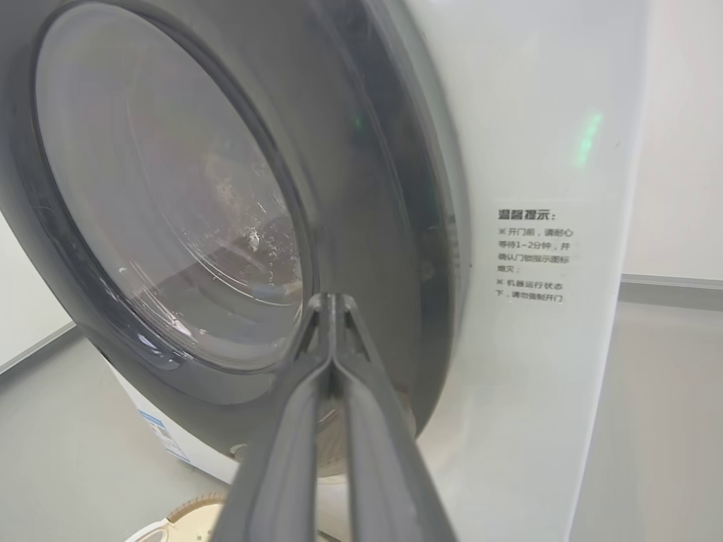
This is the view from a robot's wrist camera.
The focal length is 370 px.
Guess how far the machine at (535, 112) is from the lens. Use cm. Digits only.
13.5
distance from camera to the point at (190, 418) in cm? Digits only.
32.3
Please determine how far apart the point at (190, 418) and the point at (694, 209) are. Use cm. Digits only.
77.4
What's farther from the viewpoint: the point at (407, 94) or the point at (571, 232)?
point at (571, 232)
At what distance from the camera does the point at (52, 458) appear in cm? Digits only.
61.2
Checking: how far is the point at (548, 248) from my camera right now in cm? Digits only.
15.7
